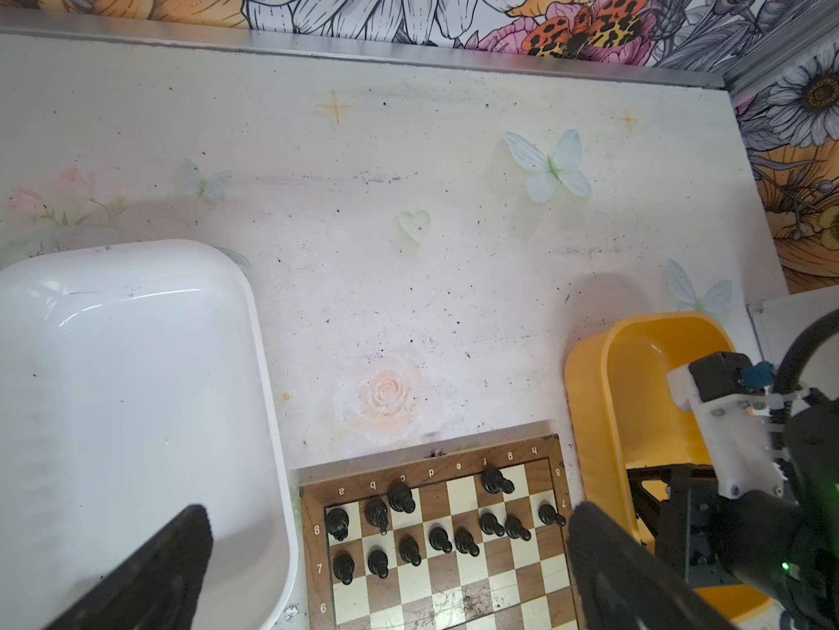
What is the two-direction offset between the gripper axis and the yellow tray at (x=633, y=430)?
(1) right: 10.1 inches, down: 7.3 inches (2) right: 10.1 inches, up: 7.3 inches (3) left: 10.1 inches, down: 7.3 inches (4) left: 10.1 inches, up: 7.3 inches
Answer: 1
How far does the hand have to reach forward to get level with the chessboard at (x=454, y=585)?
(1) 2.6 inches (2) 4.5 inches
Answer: 2
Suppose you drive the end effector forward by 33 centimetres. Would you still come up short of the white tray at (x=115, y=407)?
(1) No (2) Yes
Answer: 1
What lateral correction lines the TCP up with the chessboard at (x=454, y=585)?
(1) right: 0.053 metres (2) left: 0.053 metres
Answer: 1
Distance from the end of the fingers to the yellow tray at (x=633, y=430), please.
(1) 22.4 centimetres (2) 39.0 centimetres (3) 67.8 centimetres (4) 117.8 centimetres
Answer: 2
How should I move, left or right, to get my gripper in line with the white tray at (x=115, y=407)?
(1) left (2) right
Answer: 1
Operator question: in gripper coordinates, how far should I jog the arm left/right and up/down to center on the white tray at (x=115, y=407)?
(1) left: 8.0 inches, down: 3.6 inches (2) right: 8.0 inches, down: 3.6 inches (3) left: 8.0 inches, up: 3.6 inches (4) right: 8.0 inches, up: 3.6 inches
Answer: 1
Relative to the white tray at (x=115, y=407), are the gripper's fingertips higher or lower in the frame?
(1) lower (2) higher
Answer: 1
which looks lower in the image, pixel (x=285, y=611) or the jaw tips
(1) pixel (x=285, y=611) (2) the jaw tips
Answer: 1
